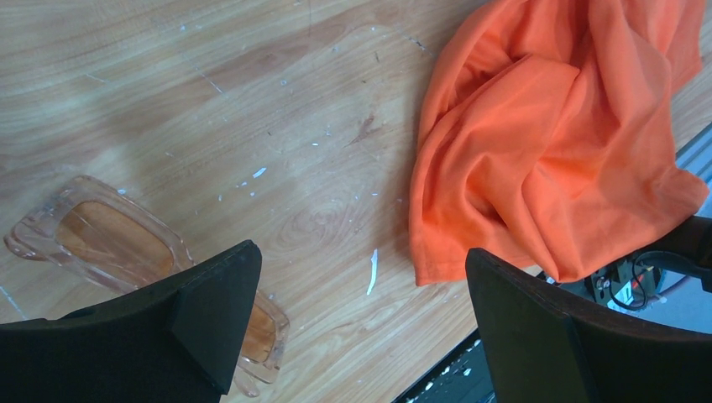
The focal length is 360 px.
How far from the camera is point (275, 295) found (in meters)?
0.231

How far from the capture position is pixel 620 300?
16.42 inches

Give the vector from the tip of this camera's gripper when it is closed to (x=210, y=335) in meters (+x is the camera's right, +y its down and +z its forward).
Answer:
(-0.043, 0.019, -0.047)

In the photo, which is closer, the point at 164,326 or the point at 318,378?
the point at 164,326

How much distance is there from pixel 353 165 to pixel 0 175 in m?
0.176

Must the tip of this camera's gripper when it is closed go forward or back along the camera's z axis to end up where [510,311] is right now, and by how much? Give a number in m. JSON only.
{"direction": "back", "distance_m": 0.046}

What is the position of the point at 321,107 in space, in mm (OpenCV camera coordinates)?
(-25, -60, 223)

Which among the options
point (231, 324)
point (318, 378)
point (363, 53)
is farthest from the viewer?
point (318, 378)

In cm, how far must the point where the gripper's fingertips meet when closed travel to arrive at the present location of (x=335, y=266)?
10.1

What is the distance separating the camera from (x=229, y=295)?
11.7cm

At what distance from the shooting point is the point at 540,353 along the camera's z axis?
8.5 cm

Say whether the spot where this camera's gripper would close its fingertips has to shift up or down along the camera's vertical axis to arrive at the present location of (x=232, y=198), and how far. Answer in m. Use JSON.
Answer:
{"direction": "up", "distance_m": 0.022}

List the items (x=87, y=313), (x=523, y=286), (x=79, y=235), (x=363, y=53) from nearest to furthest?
(x=87, y=313)
(x=523, y=286)
(x=79, y=235)
(x=363, y=53)

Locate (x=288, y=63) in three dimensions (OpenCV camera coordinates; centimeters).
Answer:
(-4.3, -8.2, 21.0)

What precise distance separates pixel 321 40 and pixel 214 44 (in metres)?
0.061

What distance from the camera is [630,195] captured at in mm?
370

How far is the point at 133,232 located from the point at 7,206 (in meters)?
0.051

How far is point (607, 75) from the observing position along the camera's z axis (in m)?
0.246

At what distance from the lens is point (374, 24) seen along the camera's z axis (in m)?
0.229

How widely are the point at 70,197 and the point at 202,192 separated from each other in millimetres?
59

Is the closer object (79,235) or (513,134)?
(79,235)

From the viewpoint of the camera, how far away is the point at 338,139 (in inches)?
9.12

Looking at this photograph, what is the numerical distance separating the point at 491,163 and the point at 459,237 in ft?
0.219

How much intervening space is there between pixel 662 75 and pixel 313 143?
0.303m

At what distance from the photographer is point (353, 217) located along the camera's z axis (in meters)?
0.246

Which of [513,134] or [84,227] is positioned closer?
[84,227]

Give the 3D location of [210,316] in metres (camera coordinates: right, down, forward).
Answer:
(-0.043, 0.031, 0.102)
